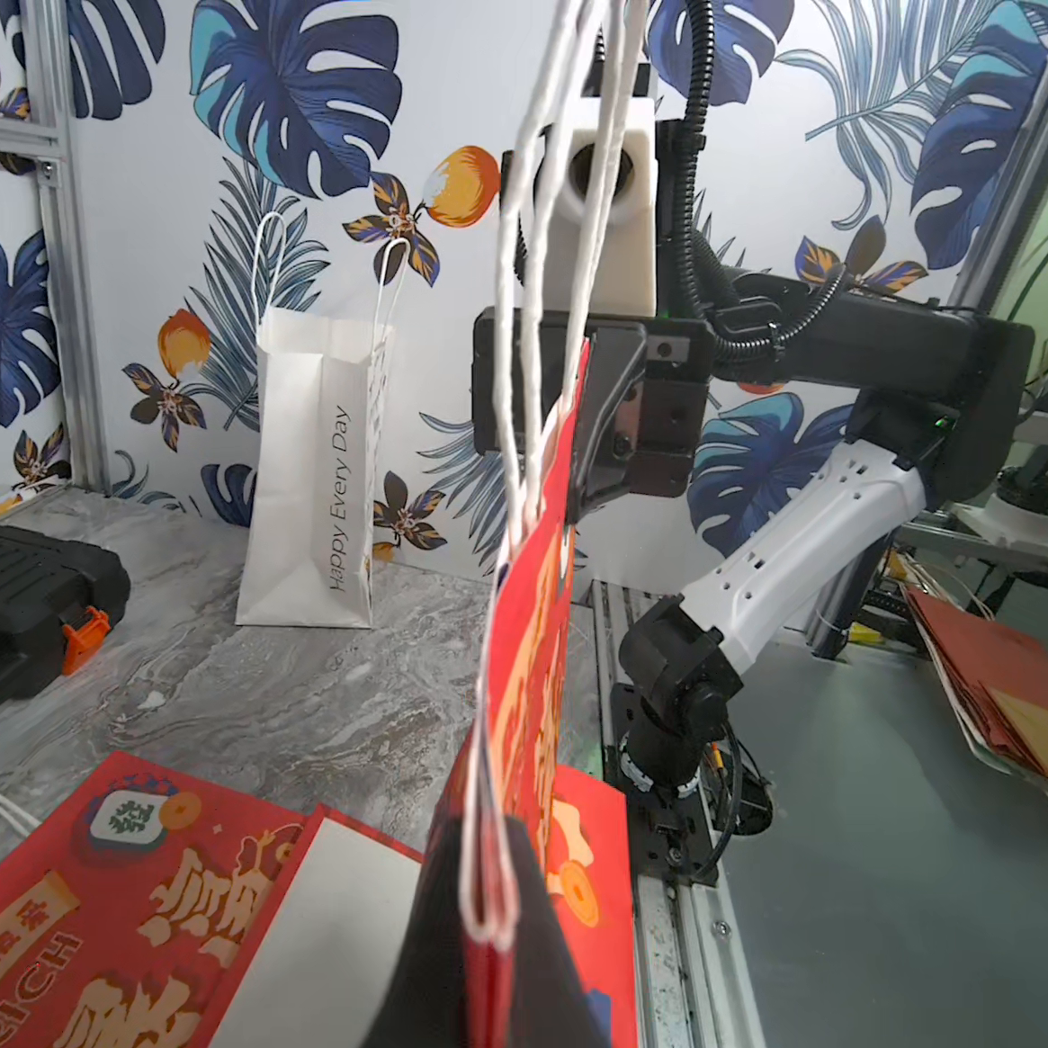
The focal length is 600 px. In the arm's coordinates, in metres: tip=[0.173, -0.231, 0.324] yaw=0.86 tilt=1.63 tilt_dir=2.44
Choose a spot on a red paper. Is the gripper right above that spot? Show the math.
Red paper: pixel (66, 980)
Where the gripper would land: (489, 852)
Offset right in the picture ≈ -0.190 m
Offset up in the picture ≈ 0.146 m (measured in the arm's xy plane; from this camera angle, the point appears below the landing spot)
Picture right, in the arm's axes = (cos(yaw), sin(yaw)) = (cos(0.86), sin(0.86)) = (0.652, 0.758)
Picture up, in the arm's axes = (-sin(yaw), cos(yaw)) = (-0.758, 0.652)
Move = offset right × picture right + offset up × picture up = -0.190 × (0.652, 0.758) + 0.146 × (-0.758, 0.652) = (-0.235, -0.049) m
New position = tip + move = (0.173, -0.231) + (-0.235, -0.049) = (-0.062, -0.280) m
Distance to move = √((-0.235)² + (-0.049)²) = 0.240 m
Lined up (within 0.02 m)? 0.240 ≥ 0.02, so no
